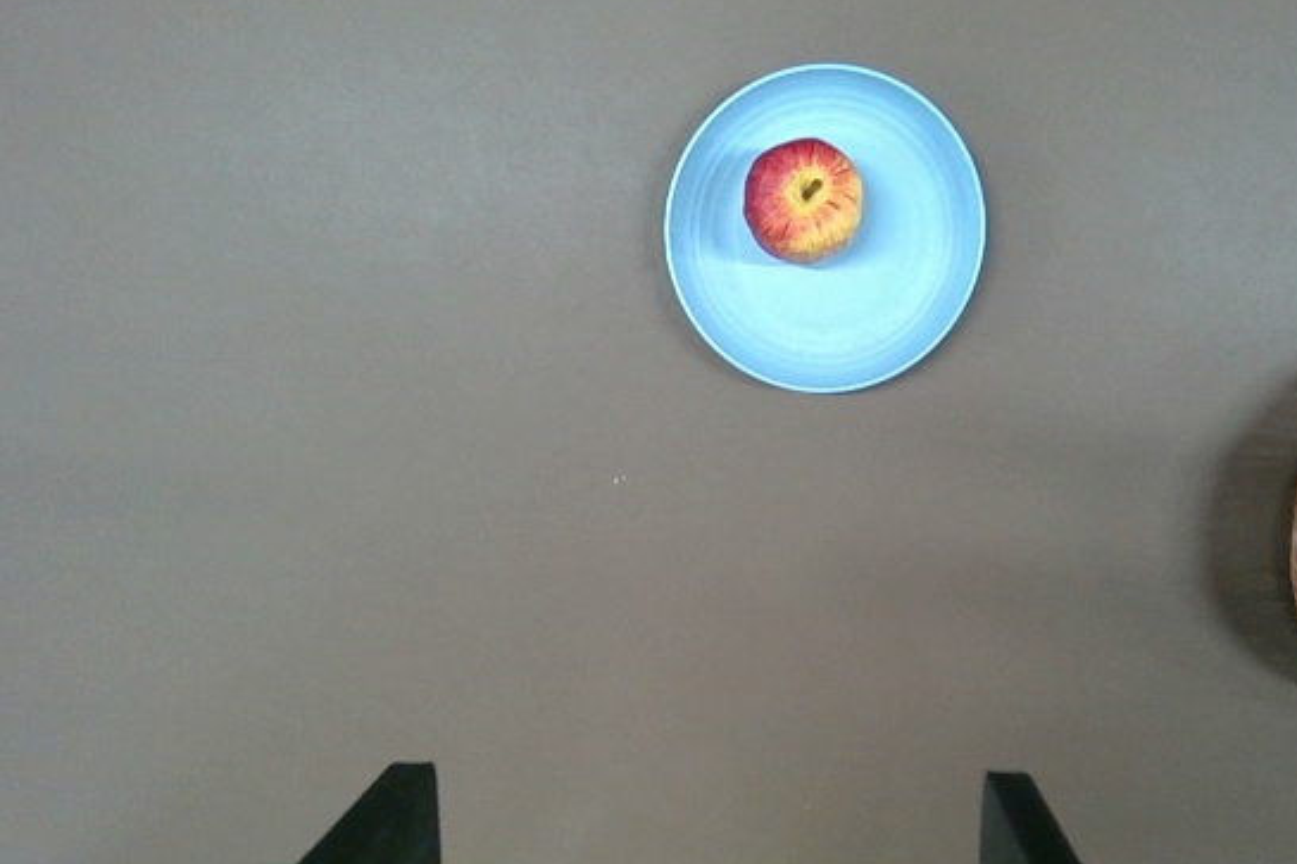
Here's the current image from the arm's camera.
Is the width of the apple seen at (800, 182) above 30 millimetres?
yes
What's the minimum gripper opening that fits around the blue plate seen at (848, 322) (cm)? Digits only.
19.7
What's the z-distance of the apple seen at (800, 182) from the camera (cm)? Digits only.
52.6
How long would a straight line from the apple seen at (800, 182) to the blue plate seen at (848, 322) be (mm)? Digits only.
105
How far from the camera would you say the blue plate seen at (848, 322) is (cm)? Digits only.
59.9
